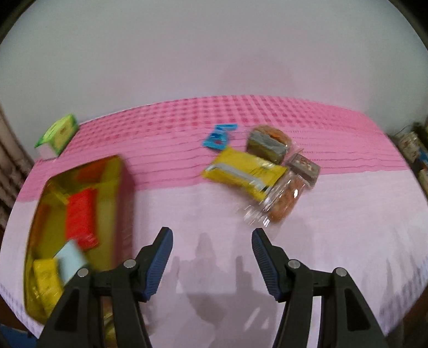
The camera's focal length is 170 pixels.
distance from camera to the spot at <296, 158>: 236 mm.
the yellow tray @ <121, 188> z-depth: 176 mm.
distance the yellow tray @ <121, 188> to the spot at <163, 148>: 135 mm.
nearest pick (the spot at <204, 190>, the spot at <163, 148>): The spot at <204, 190>.
